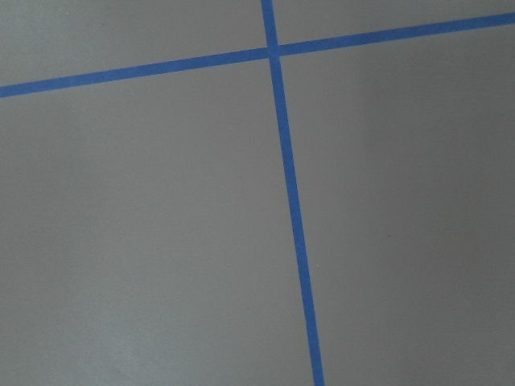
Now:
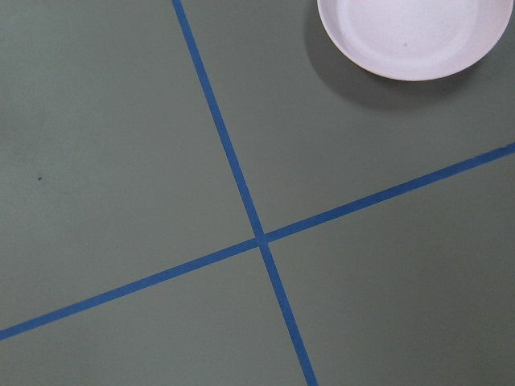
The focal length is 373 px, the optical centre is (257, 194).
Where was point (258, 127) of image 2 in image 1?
out of view
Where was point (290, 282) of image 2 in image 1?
[295, 105]
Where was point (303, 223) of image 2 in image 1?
[324, 42]
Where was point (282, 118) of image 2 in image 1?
out of view
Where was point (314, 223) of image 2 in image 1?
[336, 45]
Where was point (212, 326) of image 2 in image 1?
[200, 135]
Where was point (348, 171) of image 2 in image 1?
out of view
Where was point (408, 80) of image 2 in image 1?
out of view
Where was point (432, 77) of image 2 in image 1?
out of view
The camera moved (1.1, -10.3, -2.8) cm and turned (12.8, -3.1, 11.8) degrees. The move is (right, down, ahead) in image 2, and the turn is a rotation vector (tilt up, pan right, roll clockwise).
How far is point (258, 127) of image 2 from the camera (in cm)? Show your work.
Match in image 1: out of view, so can't triangulate
Estimated depth ≈ 40.9 cm
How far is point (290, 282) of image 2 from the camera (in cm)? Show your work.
Match in image 1: (295, 105)
Lens distortion: small
Without the rotation = (295, 105) rotated by (-12.8, 3.1, -11.8) degrees = (304, 181)
Shift in y = 181 - 282 = -101 px
Pixels from centre = 181 - 194 = -13 px
Depth = (focal length · move down - pixels from centre · move ahead) / shift = (373 · (-10.3) - (-13) · (-2.8)) / (-101) = (-3841.9 - 36.4) / (-101) = -3878.3 / (-101) = 38.4 cm
